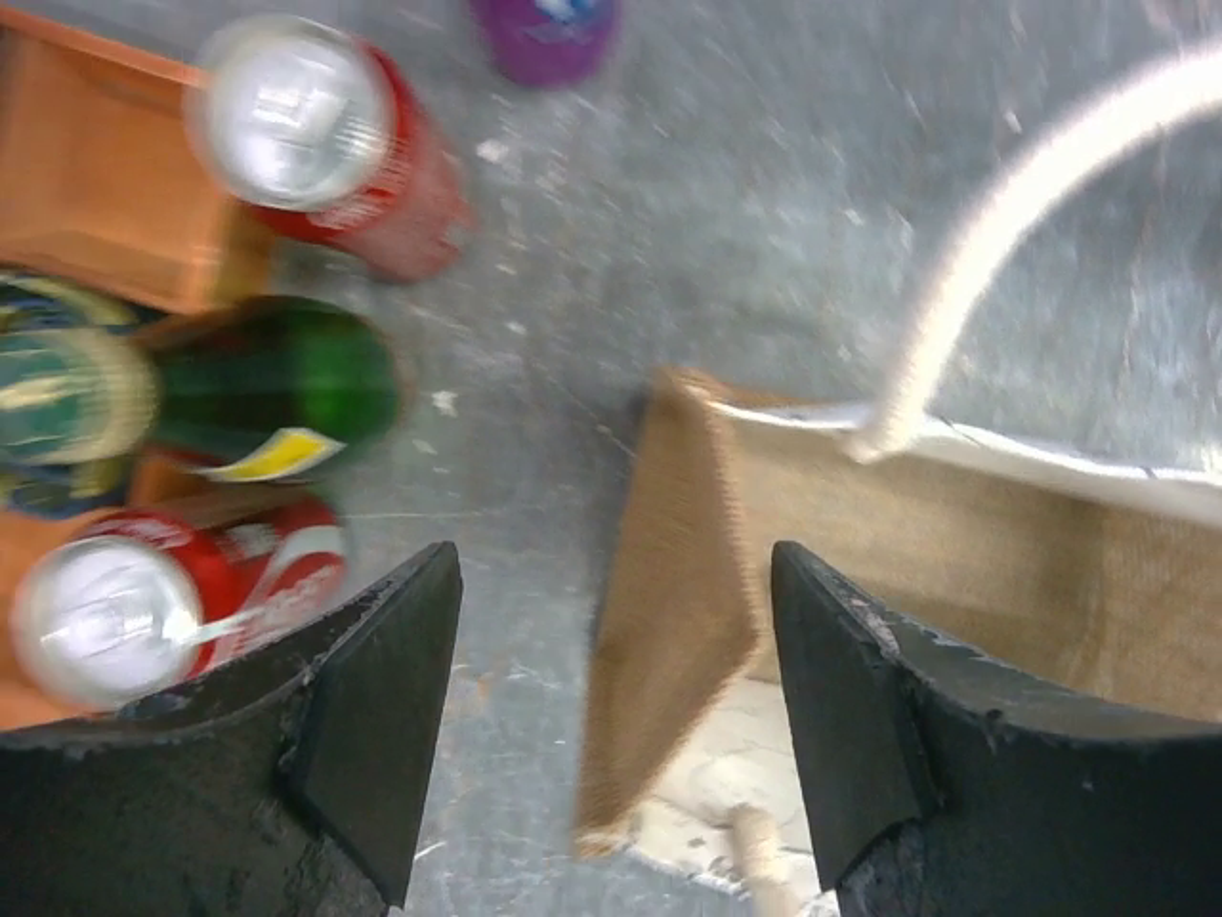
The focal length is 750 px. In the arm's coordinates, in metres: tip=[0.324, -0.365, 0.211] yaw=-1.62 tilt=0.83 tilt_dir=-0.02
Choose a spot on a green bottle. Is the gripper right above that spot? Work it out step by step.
Green bottle: at (249, 383)
Going straight down, the gripper lands at: (629, 480)
Error right in the picture ≈ -0.103 m
Error up in the picture ≈ 0.038 m
Picture right, in the arm's axes = (cos(yaw), sin(yaw)) = (cos(-1.62), sin(-1.62)) = (-0.049, -0.999)
Picture up, in the arm's axes = (-sin(yaw), cos(yaw)) = (0.999, -0.049)
Move = error right × picture right + error up × picture up = -0.103 × (-0.049, -0.999) + 0.038 × (0.999, -0.049) = (0.043, 0.101) m
Goal = tip + move = (0.324, -0.365) + (0.043, 0.101) = (0.367, -0.264) m
Distance to move = √(0.043² + 0.101²) = 0.110 m
Lined up (within 0.02 m)? 0.110 ≥ 0.02, so no
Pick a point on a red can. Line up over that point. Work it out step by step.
Red can: at (306, 123)
Going straight down, the gripper lands at: (629, 480)
Error right in the picture ≈ -0.090 m
Error up in the picture ≈ 0.113 m
Picture right, in the arm's axes = (cos(yaw), sin(yaw)) = (cos(-1.62), sin(-1.62)) = (-0.049, -0.999)
Picture up, in the arm's axes = (-sin(yaw), cos(yaw)) = (0.999, -0.049)
Move = error right × picture right + error up × picture up = -0.090 × (-0.049, -0.999) + 0.113 × (0.999, -0.049) = (0.117, 0.084) m
Goal = tip + move = (0.324, -0.365) + (0.117, 0.084) = (0.441, -0.281) m
Distance to move = √(0.117² + 0.084²) = 0.144 m
Lined up to begin with (within 0.02 m)? 0.144 ≥ 0.02, so no
